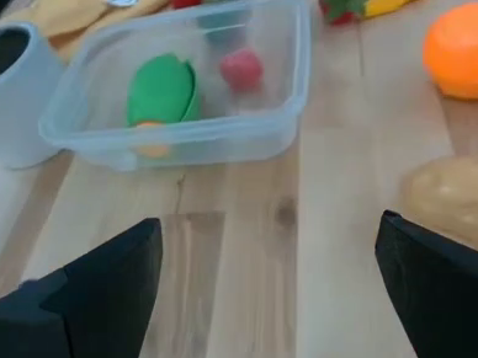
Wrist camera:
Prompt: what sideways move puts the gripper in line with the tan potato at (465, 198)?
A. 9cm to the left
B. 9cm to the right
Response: B. 9cm to the right

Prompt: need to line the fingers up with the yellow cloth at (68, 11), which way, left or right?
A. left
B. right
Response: A. left

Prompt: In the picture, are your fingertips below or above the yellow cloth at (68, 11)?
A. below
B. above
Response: A. below

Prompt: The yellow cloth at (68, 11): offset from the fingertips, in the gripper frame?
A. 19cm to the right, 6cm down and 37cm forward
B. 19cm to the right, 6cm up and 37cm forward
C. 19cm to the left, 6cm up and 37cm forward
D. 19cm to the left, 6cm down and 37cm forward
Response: C. 19cm to the left, 6cm up and 37cm forward

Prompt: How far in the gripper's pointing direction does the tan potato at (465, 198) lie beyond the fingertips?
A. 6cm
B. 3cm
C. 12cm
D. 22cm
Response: A. 6cm

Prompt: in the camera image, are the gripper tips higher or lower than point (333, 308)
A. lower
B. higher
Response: B. higher

